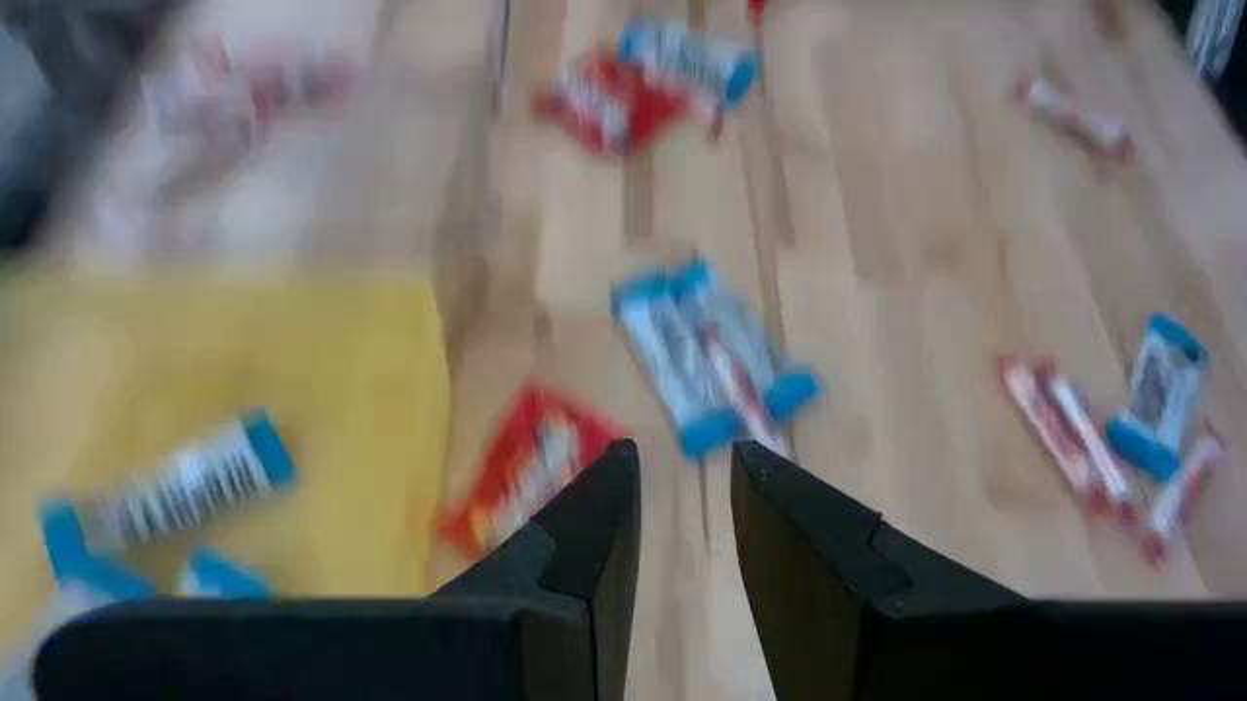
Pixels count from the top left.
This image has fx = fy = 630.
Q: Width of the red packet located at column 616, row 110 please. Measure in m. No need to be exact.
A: 0.07 m.
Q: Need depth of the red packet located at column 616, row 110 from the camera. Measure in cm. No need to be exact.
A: 39 cm.
